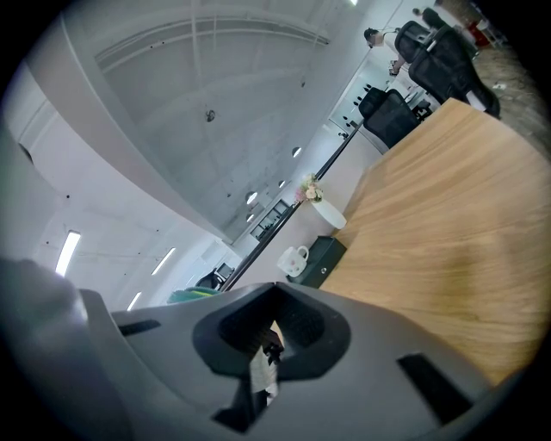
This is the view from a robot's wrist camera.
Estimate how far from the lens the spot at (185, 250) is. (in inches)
175.3
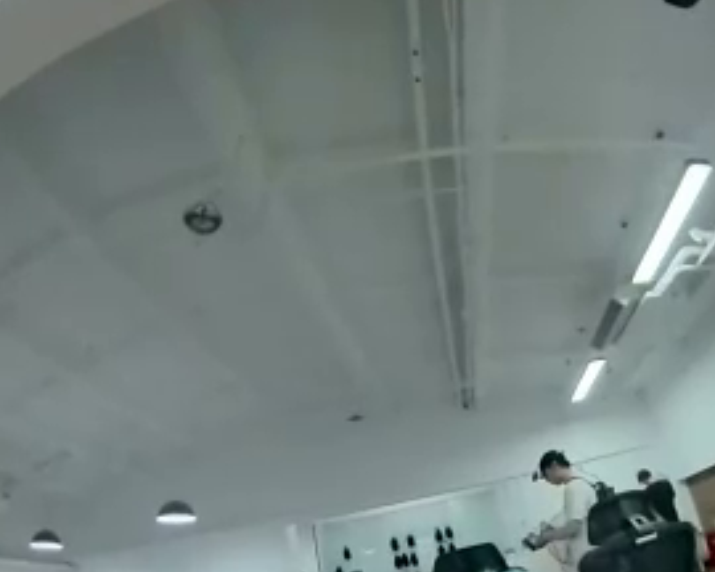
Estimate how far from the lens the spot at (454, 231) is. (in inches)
131.0
